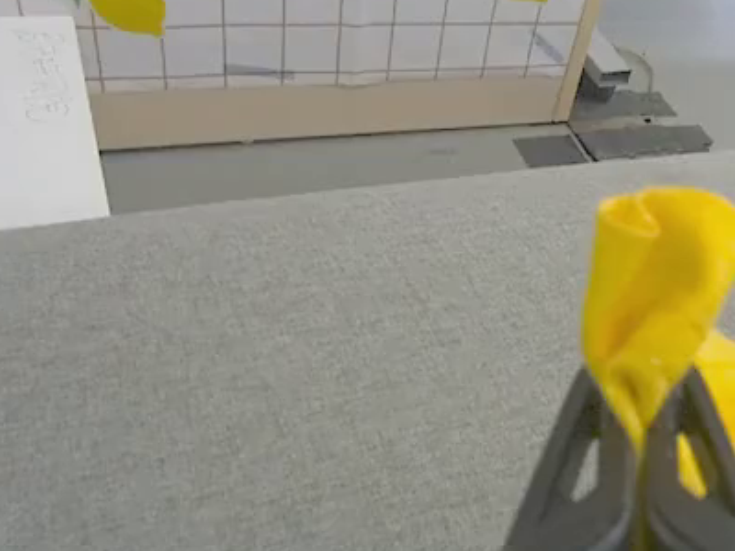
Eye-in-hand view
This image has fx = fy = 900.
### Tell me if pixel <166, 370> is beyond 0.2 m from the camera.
Yes

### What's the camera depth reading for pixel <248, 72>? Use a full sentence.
The depth of pixel <248, 72> is 0.879 m.

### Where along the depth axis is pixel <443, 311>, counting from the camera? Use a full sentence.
The range from the camera to pixel <443, 311> is 0.322 m.

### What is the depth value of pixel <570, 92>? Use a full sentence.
As far as I can tell, pixel <570, 92> is 0.986 m from the camera.

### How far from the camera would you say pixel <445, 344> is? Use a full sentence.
The range from the camera to pixel <445, 344> is 0.310 m.

